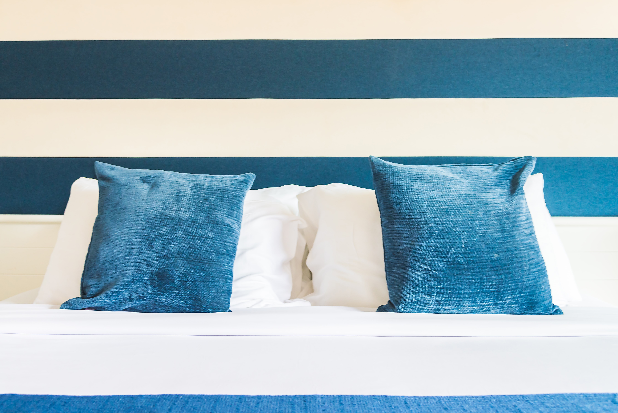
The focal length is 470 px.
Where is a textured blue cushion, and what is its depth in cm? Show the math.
Location: (460, 240)
Opposite edges: (371, 167), (560, 310)
Apparent span = √((560 − 371)² + (310 − 167)²) = 237 px
Real span ≈ 59.1 cm
Depth = focal length × real span / apparent span = 470 × 59.1 / 237 = 117.2 cm
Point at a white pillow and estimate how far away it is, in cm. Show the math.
Location: (362, 245)
Opposite edges: (308, 243), (565, 253)
Apparent span = √((565 − 308)² + (253 − 243)²) = 257 px
Real span ≈ 76.0 cm
Depth = focal length × real span / apparent span = 470 × 76.0 / 257 = 139.0 cm
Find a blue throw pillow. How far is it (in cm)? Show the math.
Location: (162, 242)
Opposite edges: (62, 305), (254, 177)
Apparent span = √((254 − 62)² + (305 − 177)²) = 231 px
Real span ≈ 59.8 cm
Depth = focal length × real span / apparent span = 470 × 59.8 / 231 = 121.7 cm
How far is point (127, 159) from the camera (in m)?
1.775
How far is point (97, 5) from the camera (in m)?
1.800
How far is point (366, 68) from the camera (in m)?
1.780
